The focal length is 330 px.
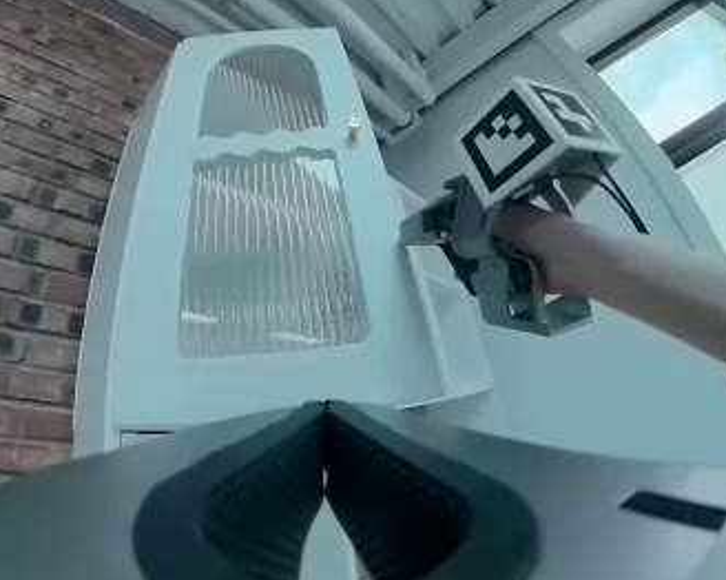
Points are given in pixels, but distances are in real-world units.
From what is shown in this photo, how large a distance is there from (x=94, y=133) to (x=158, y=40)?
542 millimetres

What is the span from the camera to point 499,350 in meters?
1.24

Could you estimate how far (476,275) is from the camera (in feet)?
0.94

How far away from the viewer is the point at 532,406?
44.34 inches

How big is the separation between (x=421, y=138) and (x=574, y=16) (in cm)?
98.3

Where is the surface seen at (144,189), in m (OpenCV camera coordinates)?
(-0.253, -0.112, 0.325)

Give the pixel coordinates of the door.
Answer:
[275, 244]

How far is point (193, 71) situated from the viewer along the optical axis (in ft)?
1.39

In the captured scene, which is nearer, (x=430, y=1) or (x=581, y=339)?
(x=581, y=339)

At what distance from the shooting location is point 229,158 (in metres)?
0.38

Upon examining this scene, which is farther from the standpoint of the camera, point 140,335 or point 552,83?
point 552,83

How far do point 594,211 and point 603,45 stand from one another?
3.465 feet

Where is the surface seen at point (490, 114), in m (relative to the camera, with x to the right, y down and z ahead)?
(0.104, -0.134, 0.234)

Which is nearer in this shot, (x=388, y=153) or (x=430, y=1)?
(x=430, y=1)

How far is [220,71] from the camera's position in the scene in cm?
43.5

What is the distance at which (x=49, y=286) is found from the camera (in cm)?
43.4

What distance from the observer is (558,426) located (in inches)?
41.72

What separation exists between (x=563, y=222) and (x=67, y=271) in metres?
0.72
